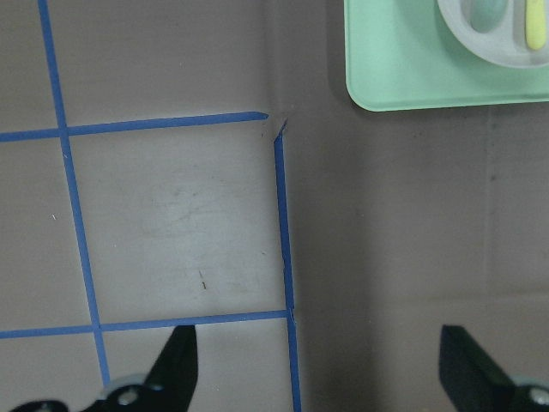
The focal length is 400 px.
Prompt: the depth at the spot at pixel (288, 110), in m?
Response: 0.441 meters

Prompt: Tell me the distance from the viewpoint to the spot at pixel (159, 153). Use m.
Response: 0.448 meters

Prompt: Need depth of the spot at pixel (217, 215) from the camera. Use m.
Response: 0.461 meters

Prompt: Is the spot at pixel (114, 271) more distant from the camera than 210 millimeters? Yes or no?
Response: yes

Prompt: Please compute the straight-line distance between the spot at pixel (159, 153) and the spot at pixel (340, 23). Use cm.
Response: 24.2 centimeters

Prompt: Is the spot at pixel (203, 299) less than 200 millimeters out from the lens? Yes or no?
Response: no

